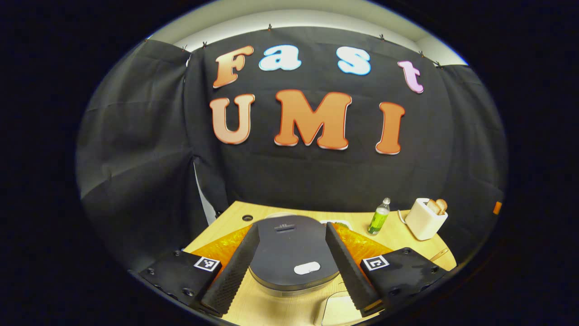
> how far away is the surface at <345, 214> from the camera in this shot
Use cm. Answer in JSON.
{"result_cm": 71.7}
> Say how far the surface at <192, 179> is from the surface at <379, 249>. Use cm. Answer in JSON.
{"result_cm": 116.3}
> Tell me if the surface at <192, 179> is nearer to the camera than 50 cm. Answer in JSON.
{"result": false}
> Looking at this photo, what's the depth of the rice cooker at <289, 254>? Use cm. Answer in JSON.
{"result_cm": 25.5}
